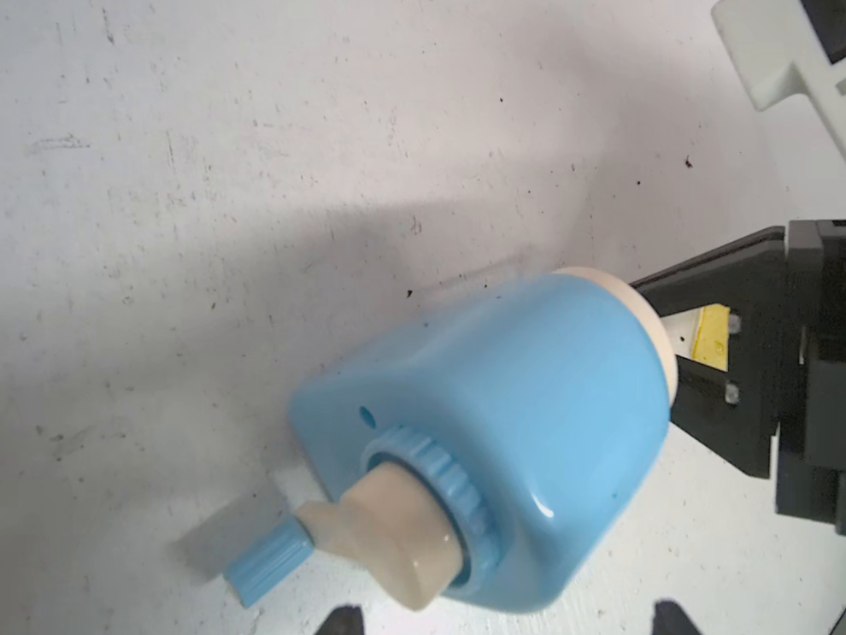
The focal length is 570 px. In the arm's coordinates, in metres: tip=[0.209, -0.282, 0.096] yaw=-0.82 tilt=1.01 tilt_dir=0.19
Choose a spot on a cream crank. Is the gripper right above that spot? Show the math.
Cream crank: at (390, 544)
Spot straight below the gripper: (440, 610)
Error right in the picture: about -0.012 m
Error up in the picture: about 0.010 m
Picture right, in the arm's axes = (cos(yaw), sin(yaw)) = (cos(-0.82), sin(-0.82)) = (0.682, -0.731)
Picture up, in the arm's axes = (-sin(yaw), cos(yaw)) = (0.731, 0.682)
Move = error right * picture right + error up * picture up = -0.012 * (0.682, -0.731) + 0.010 * (0.731, 0.682) = (-0.001, 0.016) m
Goal = tip + move = (0.209, -0.282) + (-0.001, 0.016) = (0.208, -0.266) m
Distance to move = sqrt((-0.001)^2 + 0.016^2) = 0.016 m
Lined up (within 0.02 m)? 0.016 < 0.02, so yes
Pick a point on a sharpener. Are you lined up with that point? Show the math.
Sharpener: at (495, 416)
Spot straight below the gripper: (440, 610)
Error right in the picture: about 0.001 m
Error up in the picture: about 0.030 m
Picture right, in the arm's axes = (cos(yaw), sin(yaw)) = (cos(-0.82), sin(-0.82)) = (0.682, -0.731)
Picture up, in the arm's axes = (-sin(yaw), cos(yaw)) = (0.731, 0.682)
Move = error right * picture right + error up * picture up = 0.001 * (0.682, -0.731) + 0.030 * (0.731, 0.682) = (0.023, 0.020) m
Goal = tip + move = (0.209, -0.282) + (0.023, 0.020) = (0.232, -0.262) m
Distance to move = sqrt(0.023^2 + 0.020^2) = 0.030 m
Lined up (within 0.02 m)? 0.030 >= 0.02, so no
